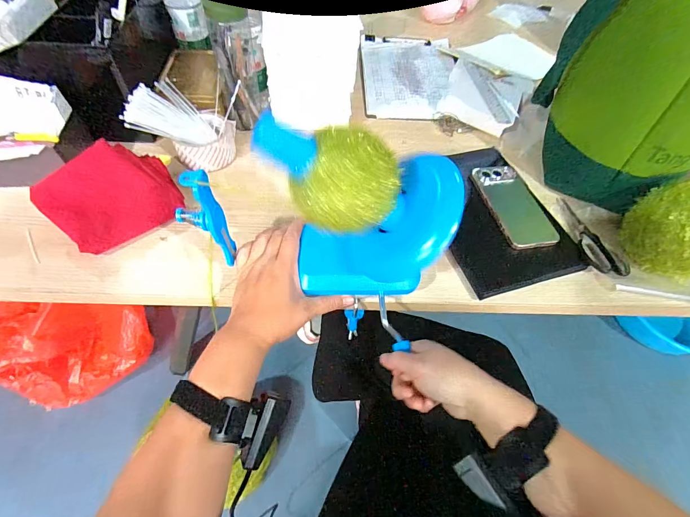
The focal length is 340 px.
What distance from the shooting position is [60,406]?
93.5cm

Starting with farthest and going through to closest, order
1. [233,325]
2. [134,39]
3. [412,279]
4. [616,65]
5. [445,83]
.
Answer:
1. [445,83]
2. [134,39]
3. [616,65]
4. [412,279]
5. [233,325]

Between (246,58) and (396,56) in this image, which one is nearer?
(246,58)

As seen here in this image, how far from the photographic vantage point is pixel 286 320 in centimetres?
36.2

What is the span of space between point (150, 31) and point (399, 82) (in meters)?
0.484

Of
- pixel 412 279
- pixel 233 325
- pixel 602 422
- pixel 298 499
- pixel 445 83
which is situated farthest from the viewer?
pixel 602 422

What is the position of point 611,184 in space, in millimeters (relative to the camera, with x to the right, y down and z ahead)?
(396, -110, 508)

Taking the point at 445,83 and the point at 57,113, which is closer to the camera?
the point at 57,113

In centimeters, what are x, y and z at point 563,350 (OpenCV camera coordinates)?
(95.9, 40.3, 150.3)

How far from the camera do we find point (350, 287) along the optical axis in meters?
0.404

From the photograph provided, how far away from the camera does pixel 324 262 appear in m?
0.399

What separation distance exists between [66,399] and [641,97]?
1387 mm

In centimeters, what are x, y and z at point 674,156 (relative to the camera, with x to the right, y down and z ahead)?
(44.4, -13.8, 46.1)

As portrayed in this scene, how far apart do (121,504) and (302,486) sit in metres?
0.802

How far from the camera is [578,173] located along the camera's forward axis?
544 millimetres

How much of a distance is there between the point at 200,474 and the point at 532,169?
2.152ft

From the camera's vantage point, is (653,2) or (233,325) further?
(653,2)

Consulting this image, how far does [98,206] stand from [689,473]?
6.578 ft

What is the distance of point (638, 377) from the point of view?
53.25 inches

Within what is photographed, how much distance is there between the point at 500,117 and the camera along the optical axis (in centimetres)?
63.0

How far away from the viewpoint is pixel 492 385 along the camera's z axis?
337 millimetres

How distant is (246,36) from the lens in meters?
0.511

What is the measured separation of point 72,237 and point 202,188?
0.236 m
